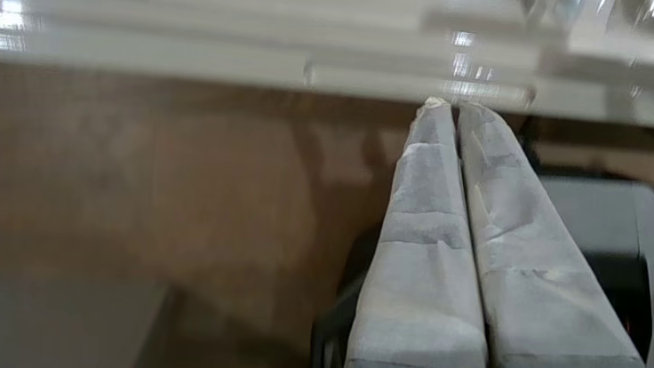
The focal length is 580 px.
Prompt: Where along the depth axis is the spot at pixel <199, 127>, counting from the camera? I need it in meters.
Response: ~0.916 meters

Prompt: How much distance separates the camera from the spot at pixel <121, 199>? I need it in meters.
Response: ~0.940 meters

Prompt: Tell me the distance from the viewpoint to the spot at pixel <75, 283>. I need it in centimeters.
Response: ~95.7 centimeters

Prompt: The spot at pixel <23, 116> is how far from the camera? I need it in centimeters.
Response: ~89.7 centimeters

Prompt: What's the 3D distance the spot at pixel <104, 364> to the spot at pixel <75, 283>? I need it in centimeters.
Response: ~22.2 centimeters

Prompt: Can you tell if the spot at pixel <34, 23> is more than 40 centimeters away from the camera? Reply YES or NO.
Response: NO

